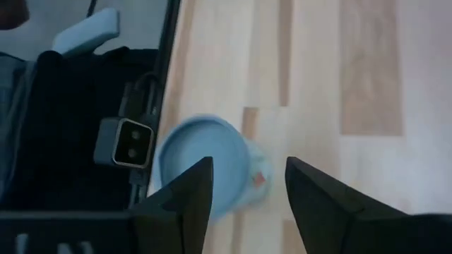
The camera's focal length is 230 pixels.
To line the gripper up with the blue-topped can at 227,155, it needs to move 0.012 meters left.
